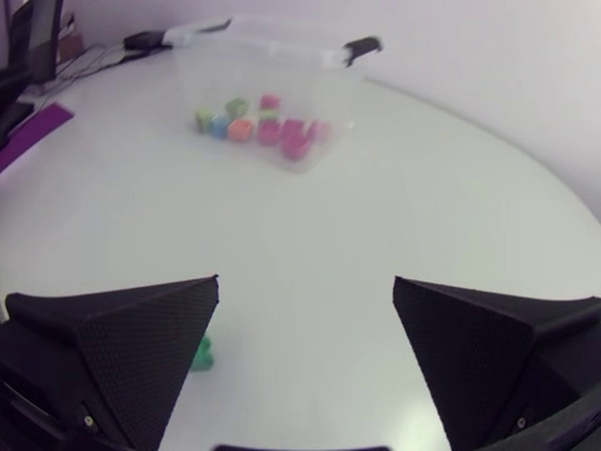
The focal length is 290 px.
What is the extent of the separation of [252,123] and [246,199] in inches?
4.36

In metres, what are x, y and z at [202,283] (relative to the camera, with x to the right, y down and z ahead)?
(-0.033, 0.020, 0.091)

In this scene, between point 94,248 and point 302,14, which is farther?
point 302,14

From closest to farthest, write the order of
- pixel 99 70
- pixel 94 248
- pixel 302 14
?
pixel 94 248, pixel 302 14, pixel 99 70

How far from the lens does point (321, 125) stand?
1.134 feet

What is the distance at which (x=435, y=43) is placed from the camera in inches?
20.17

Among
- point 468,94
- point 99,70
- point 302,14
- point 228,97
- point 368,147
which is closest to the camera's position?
point 228,97

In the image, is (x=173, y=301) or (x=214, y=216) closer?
(x=173, y=301)

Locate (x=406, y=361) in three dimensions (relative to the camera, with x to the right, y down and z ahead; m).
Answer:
(0.098, 0.129, 0.233)

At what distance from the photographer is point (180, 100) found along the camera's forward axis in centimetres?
53.3

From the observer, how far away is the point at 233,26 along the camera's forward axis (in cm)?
41.1

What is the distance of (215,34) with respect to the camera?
0.945ft

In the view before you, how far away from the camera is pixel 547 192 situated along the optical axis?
434 millimetres

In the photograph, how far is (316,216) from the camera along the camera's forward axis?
34.4cm

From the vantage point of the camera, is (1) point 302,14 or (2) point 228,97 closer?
(2) point 228,97

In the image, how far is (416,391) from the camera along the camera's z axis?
21.2 centimetres

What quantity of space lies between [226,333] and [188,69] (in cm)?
37.0

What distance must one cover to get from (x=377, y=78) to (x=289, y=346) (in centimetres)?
68.3

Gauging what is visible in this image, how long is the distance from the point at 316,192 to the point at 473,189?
0.27 m

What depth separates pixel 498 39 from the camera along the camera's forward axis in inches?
16.28

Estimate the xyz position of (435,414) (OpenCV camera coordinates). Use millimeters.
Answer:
(120, 174, 196)

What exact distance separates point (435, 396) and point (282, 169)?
0.36 meters

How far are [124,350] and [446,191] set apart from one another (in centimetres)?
44.4
